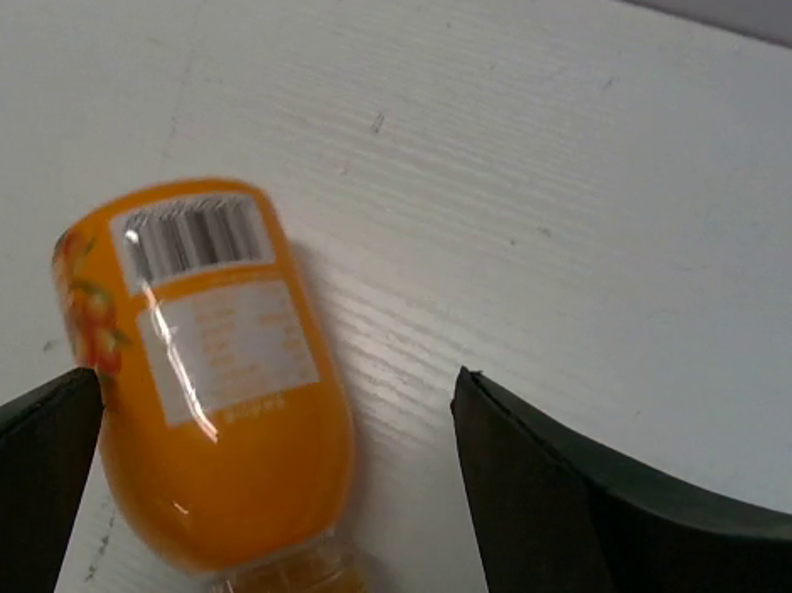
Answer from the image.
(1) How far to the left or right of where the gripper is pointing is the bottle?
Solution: 0.4 in left
